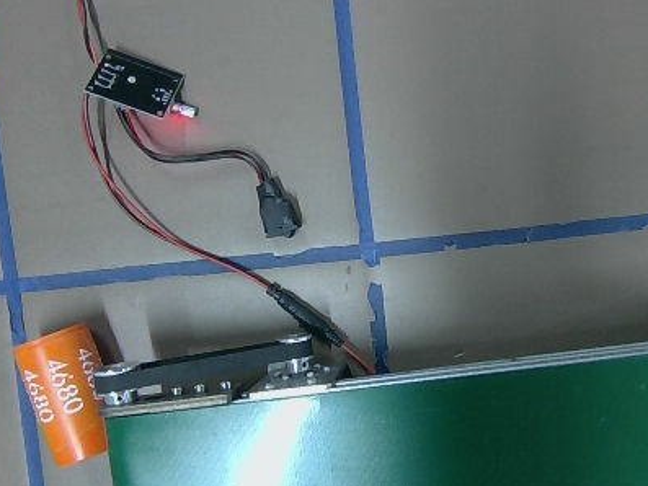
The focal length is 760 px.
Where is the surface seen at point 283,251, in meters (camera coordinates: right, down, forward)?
(-0.026, 0.006, 0.504)

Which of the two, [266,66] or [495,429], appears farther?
[266,66]

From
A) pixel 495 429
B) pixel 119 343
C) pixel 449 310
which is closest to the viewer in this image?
pixel 495 429

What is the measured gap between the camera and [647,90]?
18.29 inches

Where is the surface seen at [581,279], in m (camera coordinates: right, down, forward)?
(0.167, 0.024, 0.477)

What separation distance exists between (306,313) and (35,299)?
184mm

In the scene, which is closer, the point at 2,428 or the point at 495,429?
the point at 495,429

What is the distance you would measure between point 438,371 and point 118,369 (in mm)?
186

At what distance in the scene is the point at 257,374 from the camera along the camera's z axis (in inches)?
18.25

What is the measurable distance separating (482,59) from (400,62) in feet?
0.173

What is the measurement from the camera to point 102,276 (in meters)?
0.523

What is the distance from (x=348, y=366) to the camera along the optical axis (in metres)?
0.496

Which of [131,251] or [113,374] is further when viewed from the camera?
[131,251]

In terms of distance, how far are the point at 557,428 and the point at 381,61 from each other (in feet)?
0.826

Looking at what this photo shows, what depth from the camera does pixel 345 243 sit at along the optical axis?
497 millimetres

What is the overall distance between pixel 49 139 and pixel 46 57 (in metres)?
0.054

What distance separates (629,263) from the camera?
0.472 meters

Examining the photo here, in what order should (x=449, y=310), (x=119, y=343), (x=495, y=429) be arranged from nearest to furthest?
(x=495, y=429) < (x=449, y=310) < (x=119, y=343)

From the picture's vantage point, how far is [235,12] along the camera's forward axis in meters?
0.500

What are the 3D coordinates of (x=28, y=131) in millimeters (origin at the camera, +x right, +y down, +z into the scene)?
(-194, -74, 524)

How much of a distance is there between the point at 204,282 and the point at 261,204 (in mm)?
67

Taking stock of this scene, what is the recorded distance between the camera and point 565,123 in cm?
47.3

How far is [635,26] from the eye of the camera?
1.521ft
